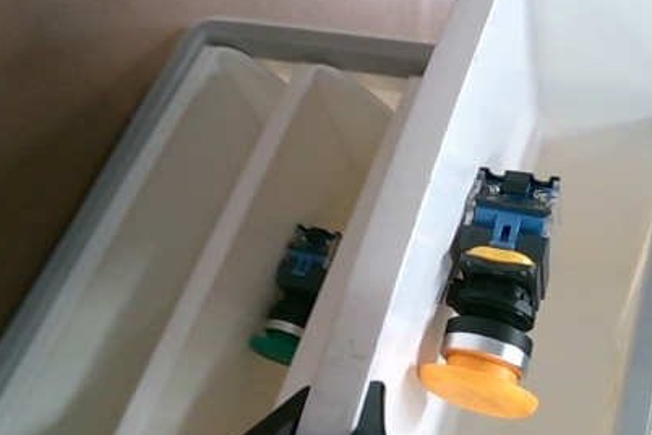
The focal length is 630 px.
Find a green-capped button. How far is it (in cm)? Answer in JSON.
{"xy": [286, 302], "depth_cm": 36.6}
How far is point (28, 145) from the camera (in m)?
0.30
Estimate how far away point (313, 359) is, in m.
0.28
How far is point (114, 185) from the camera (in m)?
0.34
